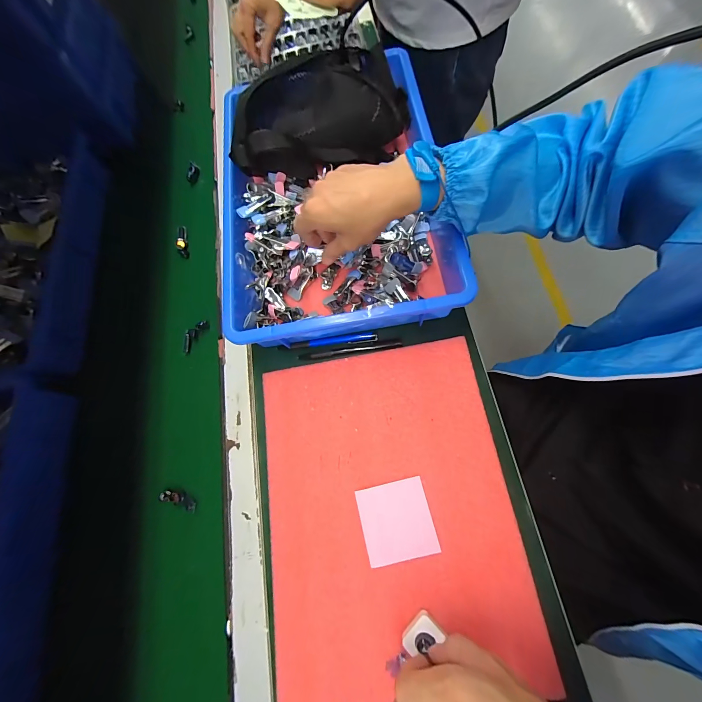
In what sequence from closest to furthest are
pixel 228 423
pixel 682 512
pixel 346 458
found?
pixel 682 512
pixel 346 458
pixel 228 423

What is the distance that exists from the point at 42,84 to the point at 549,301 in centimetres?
135.1

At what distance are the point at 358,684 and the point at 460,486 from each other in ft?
0.68

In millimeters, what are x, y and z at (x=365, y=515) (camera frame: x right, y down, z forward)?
(16, 181, 329)

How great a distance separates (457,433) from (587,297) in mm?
669

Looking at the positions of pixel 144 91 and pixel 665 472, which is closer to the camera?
pixel 665 472

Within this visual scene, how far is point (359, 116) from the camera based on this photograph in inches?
16.45

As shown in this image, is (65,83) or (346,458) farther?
(65,83)

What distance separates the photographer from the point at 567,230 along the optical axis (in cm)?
32.2

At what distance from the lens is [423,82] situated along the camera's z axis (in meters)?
0.53

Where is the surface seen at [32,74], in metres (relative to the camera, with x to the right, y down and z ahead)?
(-0.475, -0.413, 0.445)

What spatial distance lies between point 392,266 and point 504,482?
281 millimetres

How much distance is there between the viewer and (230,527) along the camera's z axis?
352mm

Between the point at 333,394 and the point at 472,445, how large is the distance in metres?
0.17

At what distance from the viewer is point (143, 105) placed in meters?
0.56

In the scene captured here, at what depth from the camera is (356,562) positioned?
315mm

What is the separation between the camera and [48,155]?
0.50 meters

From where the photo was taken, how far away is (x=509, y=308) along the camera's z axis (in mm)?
1122

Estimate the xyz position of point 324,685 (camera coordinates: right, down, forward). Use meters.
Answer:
(-0.025, 0.315, 0.282)

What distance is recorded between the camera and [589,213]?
0.973 ft

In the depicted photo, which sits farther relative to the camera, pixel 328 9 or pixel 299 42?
pixel 299 42

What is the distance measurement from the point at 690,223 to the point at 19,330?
697mm

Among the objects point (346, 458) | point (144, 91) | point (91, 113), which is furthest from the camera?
point (144, 91)
